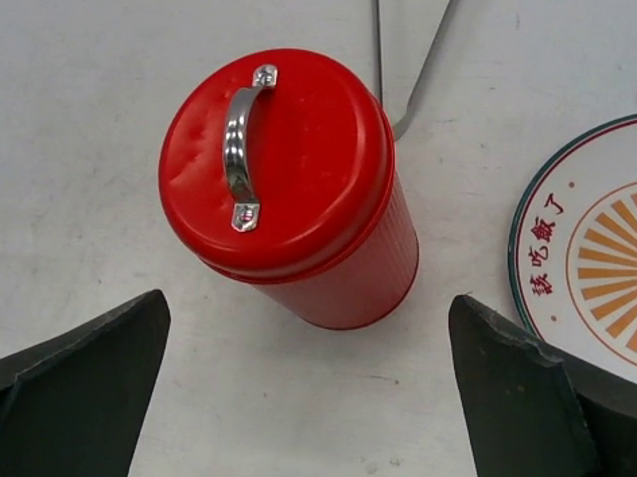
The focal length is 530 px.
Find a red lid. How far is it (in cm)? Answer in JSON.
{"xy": [321, 146], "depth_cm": 22.0}
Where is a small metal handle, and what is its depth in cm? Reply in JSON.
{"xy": [245, 210], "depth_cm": 21.7}
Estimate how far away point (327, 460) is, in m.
0.337
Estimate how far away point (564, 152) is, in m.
0.337
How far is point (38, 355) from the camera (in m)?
0.098
